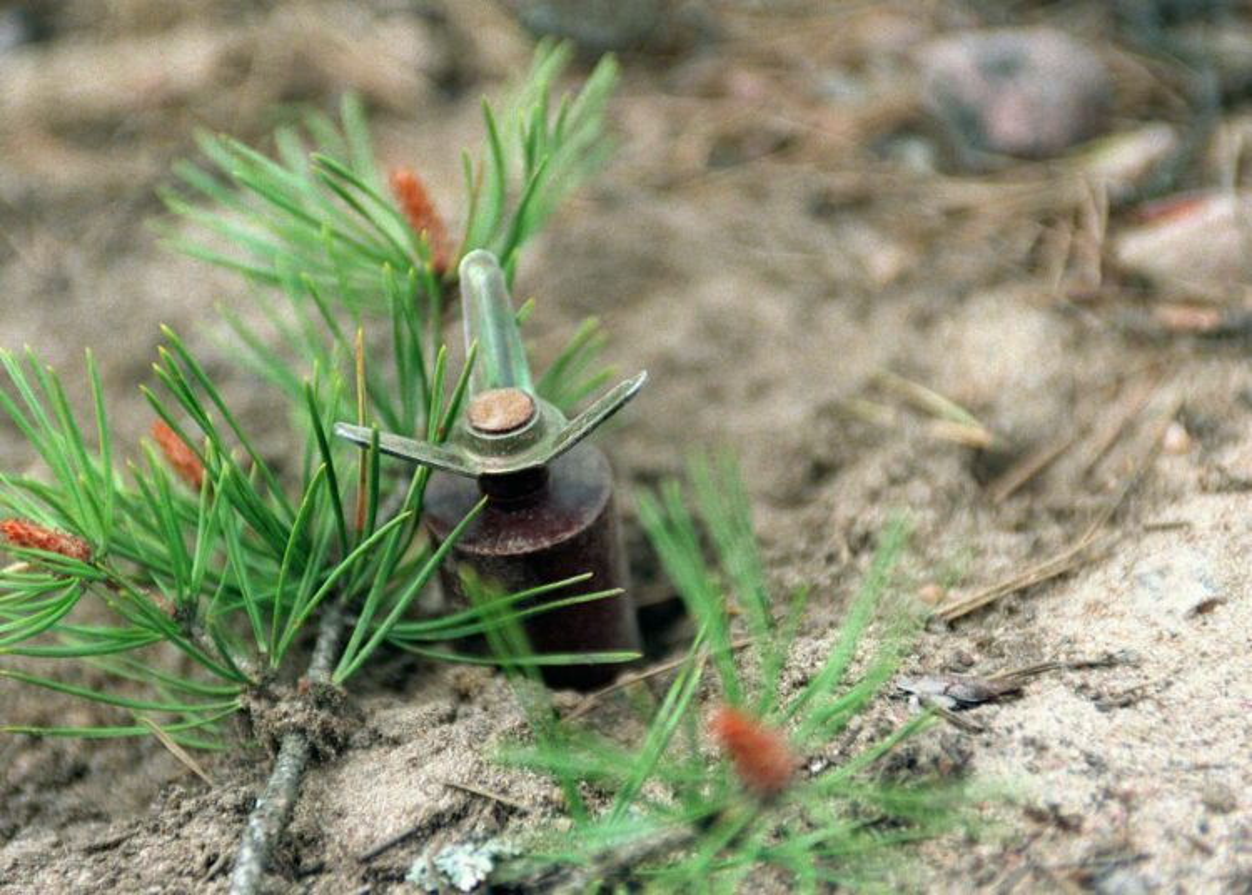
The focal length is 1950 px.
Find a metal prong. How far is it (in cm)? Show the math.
Position in the image: (408, 450)
Edge pixels: (336, 428), (476, 470)
Size in the image = sqrt((476 - 336)^2 + (470 - 428)^2) = 146 px
Physical size: about 3.5 cm
Depth = focal length * physical size / size in the image = 1950 * 3.5 / 146 = 46.7 cm
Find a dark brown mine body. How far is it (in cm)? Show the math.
Position in the image: (545, 553)
Edge pixels: (486, 476), (620, 670)
Size in the image = sqrt((620 - 486)^2 + (670 - 476)^2) = 236 px
Physical size: about 6.1 cm
Depth = focal length * physical size / size in the image = 1950 * 6.1 / 236 = 50.4 cm
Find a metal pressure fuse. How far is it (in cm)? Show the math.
Position in the image: (526, 488)
Edge pixels: (463, 261), (593, 685)
Size in the image = sqrt((593 - 463)^2 + (685 - 261)^2) = 443 px
Physical size: about 11.3 cm
Depth = focal length * physical size / size in the image = 1950 * 11.3 / 443 = 49.7 cm
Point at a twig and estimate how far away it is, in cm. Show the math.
Position in the image: (1079, 543)
Edge pixels: (944, 620), (1181, 406)
Size in the image = sqrt((1181 - 944)^2 + (620 - 406)^2) = 319 px
Physical size: about 8.9 cm
Depth = focal length * physical size / size in the image = 1950 * 8.9 / 319 = 54.4 cm
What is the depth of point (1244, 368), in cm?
60.5
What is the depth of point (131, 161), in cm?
77.1
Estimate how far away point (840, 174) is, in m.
0.752
